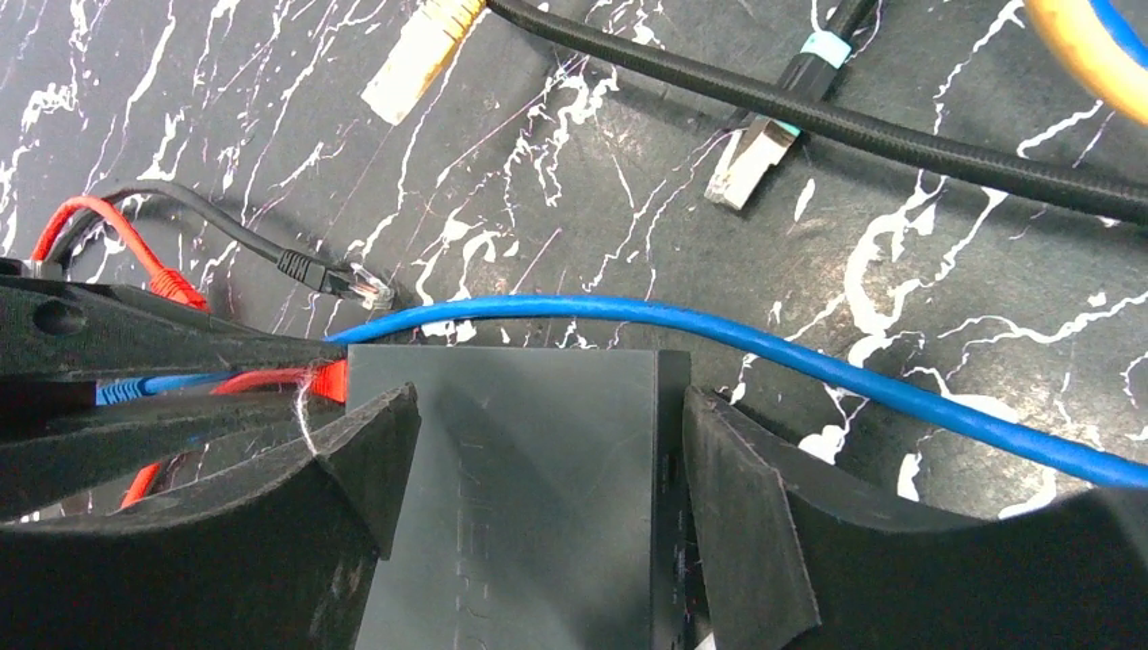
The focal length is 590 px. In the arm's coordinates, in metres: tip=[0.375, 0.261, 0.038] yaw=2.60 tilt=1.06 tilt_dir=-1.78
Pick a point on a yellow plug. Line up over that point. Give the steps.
Yellow plug: at (416, 75)
Going straight down, the gripper lands at: (544, 400)
Gap right in the image ~ -0.034 m
Gap up in the image ~ 0.090 m
Image right, in the arm's axes = (cos(yaw), sin(yaw)) = (cos(2.60), sin(2.60)) = (-0.857, 0.516)
Image up, in the arm's axes = (-sin(yaw), cos(yaw)) = (-0.516, -0.857)
Move = gap right * image right + gap up * image up = -0.034 * (-0.857, 0.516) + 0.090 * (-0.516, -0.857) = (-0.017, -0.095) m
Goal = tip + move = (0.375, 0.261) + (-0.017, -0.095) = (0.358, 0.166) m
Distance to move = sqrt((-0.017)**2 + (-0.095)**2) = 0.097 m
Lined up already (within 0.02 m)? 0.097 >= 0.02, so no
